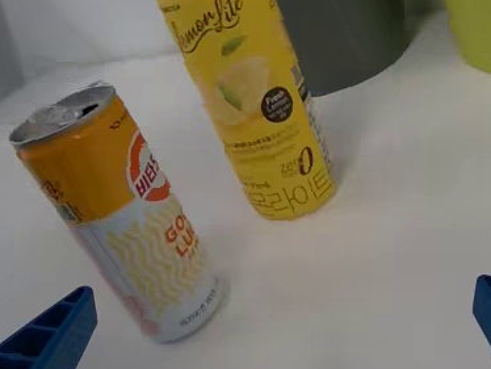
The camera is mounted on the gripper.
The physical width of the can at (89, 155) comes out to 49 millimetres.
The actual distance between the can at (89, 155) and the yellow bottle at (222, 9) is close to 102 millimetres.
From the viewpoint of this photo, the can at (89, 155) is 222 millimetres away.
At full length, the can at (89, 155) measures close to 136 millimetres.
